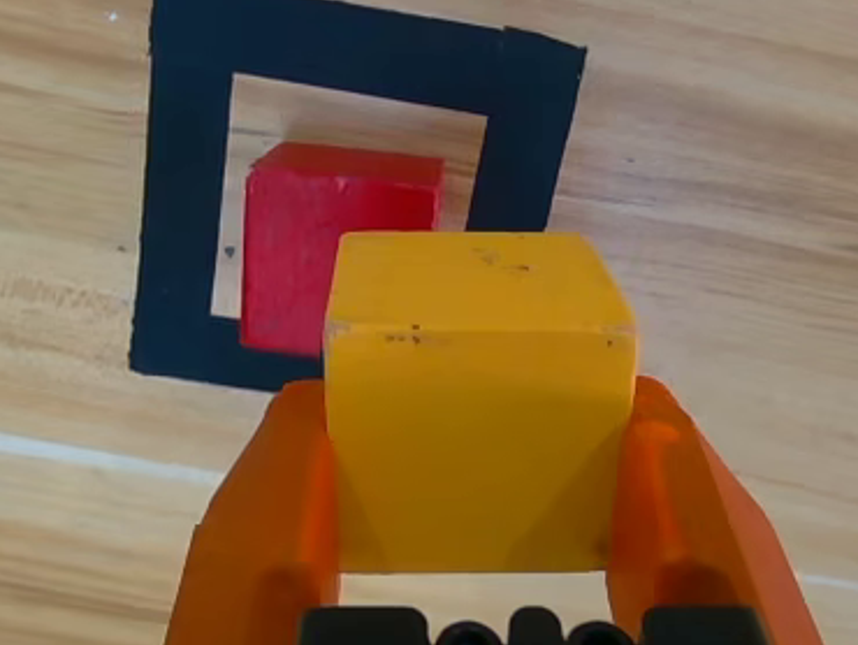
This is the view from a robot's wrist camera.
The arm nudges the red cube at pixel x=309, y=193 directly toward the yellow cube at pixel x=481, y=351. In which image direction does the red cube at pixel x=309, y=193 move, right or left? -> right
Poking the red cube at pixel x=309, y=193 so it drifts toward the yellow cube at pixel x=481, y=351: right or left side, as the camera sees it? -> left
